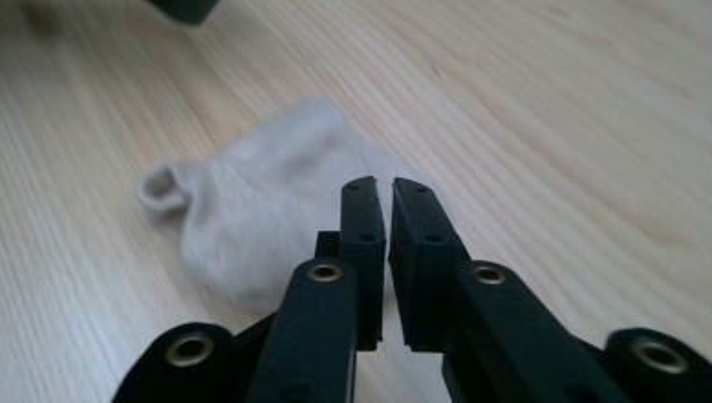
| the surface at (685, 233) minus the surface at (209, 303) depth | 0.04 m |
| the surface at (698, 308) observed depth | 0.15 m |
| Euclidean distance the surface at (209, 303) to the surface at (11, 284) | 0.07 m |
| direct distance the surface at (474, 398)–the surface at (685, 233) | 0.17 m |
